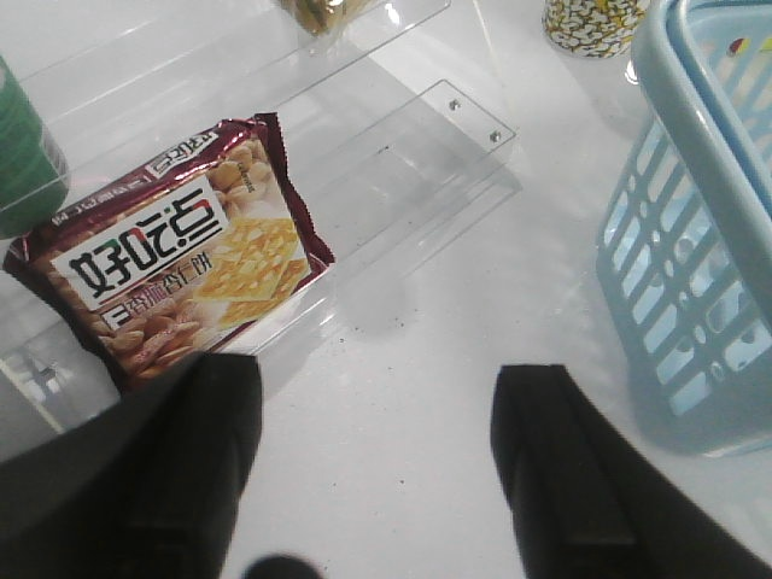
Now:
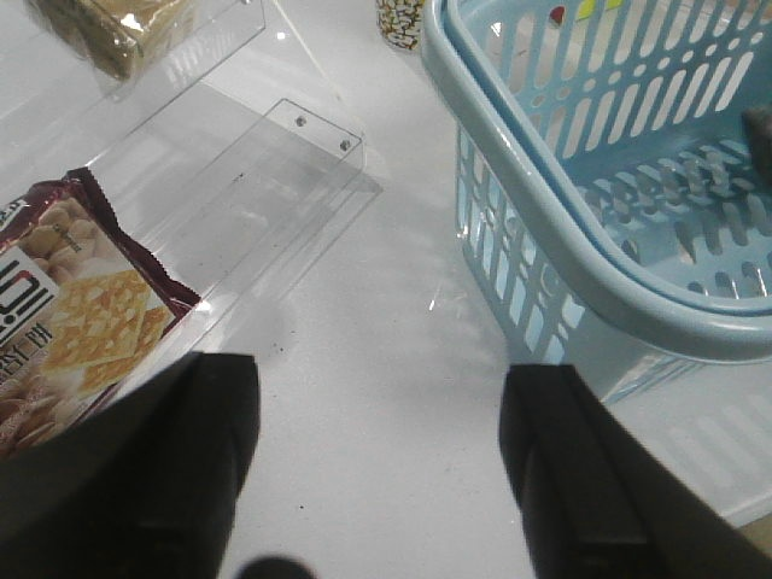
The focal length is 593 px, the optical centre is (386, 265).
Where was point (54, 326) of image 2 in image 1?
[215, 257]
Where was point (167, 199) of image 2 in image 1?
[312, 158]
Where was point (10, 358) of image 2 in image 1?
[173, 279]
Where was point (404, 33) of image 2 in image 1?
[571, 34]
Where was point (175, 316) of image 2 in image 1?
[311, 271]
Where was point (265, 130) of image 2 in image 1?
[416, 109]
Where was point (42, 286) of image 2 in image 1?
[215, 218]
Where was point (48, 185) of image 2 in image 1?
[237, 123]
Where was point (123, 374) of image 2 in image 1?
[258, 315]
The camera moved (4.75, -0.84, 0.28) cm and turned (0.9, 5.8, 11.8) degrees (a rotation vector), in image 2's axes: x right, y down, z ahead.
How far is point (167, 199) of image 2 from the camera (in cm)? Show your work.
In image 1: (312, 158)
Lens distortion: small
Without the rotation = (312, 158) rotated by (-0.9, -5.8, -11.8) degrees = (231, 189)
Parallax in x = 231 - 167 = 64 px
Pixels from centre = 231 - 386 = -155 px
Depth = (focal length × move right - pixels from centre × move ahead) / parallax = (593 × 4.75 - (-155) × 0.28) / 64 = (2816.75 - (-43.4)) / 64 = 2860.15 / 64 = 44.7 cm
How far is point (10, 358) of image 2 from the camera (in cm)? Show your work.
In image 1: (173, 279)
Lens distortion: small
Without the rotation = (173, 279) rotated by (-0.9, -5.8, -11.8) degrees = (111, 341)
Parallax in x = 111 - 10 = 101 px
Pixels from centre = 111 - 386 = -275 px
Depth = (focal length × move right - pixels from centre × move ahead) / parallax = (593 × 4.75 - (-275) × 0.28) / 101 = (2816.75 - (-77)) / 101 = 2893.75 / 101 = 28.7 cm
